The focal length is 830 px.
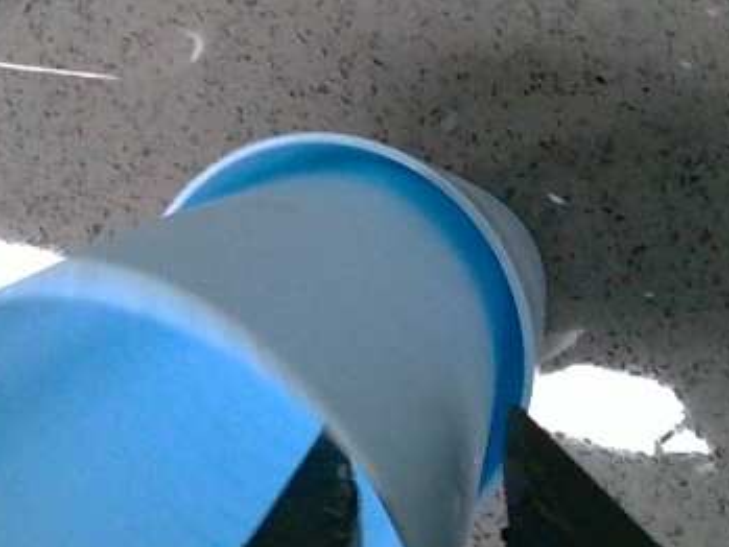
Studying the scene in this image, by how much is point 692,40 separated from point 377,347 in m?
0.136

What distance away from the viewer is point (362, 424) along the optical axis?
9.0 centimetres

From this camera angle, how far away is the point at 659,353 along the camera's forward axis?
8.12 inches

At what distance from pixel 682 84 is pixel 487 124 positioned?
47mm

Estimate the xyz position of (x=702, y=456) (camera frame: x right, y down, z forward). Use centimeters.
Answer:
(8.2, 4.4, 20.5)

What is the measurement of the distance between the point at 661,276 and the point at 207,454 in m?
0.117

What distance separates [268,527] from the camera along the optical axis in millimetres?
77

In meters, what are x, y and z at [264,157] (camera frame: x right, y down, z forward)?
(-0.019, -0.022, 0.153)

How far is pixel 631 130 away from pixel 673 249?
31mm

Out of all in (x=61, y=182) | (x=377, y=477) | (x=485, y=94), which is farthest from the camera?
(x=61, y=182)

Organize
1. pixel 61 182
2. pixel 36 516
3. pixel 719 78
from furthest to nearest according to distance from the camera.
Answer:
pixel 61 182 → pixel 719 78 → pixel 36 516

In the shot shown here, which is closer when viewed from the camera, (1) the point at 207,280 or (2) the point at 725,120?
(1) the point at 207,280

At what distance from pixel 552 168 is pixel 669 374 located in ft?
0.191

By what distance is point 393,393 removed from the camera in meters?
0.097

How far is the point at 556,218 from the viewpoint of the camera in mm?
211

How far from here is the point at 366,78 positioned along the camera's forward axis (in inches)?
8.92

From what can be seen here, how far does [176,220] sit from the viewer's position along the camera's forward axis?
127 millimetres

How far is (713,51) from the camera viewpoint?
19.4cm

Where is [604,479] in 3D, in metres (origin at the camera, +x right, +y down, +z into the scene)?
(0.061, 0.052, 0.215)

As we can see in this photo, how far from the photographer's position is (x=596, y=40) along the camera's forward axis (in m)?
0.203

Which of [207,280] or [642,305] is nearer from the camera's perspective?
[207,280]

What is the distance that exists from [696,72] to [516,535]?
5.58 inches
